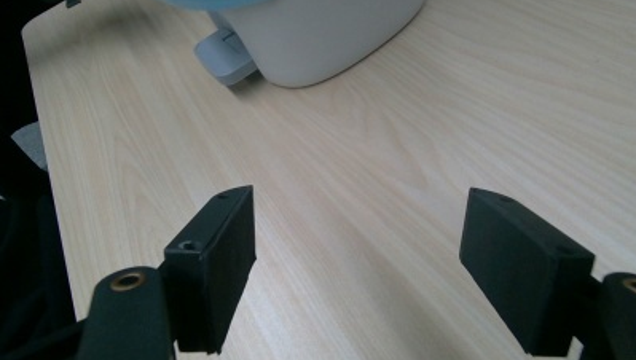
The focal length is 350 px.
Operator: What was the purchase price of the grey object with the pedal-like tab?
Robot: Cannot be determined from the photo.
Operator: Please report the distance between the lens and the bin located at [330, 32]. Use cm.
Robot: 25.3 cm
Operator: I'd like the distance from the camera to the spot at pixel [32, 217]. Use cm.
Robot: 38.2 cm
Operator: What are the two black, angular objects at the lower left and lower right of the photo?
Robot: They are the jaws of the gripper that carries the camera.
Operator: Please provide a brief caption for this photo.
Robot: Open gripper above a wood-grain tabletop
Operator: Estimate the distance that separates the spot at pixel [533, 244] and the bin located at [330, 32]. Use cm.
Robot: 22.1 cm
